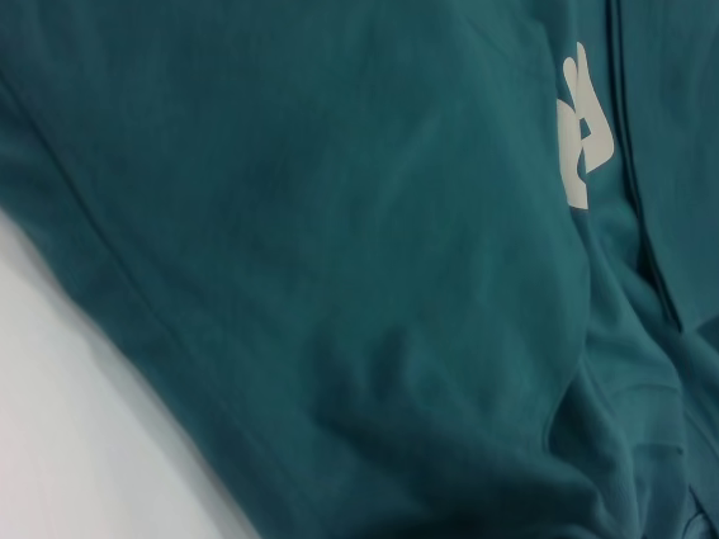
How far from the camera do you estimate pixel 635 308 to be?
0.30 m

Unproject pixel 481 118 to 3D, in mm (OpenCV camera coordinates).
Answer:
(33, -42, 214)

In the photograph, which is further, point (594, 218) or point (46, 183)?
point (594, 218)

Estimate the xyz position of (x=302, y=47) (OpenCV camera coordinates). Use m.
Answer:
(-0.014, -0.053, 0.187)

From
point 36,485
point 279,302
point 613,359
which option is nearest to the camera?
point 36,485

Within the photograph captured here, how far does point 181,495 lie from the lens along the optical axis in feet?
0.56

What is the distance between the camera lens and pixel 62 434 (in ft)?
0.51

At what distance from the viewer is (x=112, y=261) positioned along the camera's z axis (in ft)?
0.52

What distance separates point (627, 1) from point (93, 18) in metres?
0.24

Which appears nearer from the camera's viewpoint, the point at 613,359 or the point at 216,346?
the point at 216,346

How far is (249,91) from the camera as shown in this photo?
17.7 cm

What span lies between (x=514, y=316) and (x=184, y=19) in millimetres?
118

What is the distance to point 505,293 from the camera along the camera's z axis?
8.60 inches

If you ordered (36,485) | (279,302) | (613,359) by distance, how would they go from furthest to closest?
(613,359) → (279,302) → (36,485)

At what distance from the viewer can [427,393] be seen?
0.658 ft

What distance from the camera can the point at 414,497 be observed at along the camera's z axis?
0.20 meters

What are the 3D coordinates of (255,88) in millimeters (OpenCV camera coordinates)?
(-24, -42, 178)

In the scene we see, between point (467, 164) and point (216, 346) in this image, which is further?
point (467, 164)

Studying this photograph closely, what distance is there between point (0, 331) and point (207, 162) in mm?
55

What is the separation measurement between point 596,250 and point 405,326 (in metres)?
0.10

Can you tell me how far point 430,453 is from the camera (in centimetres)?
19.9

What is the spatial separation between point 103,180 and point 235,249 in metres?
0.03

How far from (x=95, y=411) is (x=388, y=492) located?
7.8 centimetres
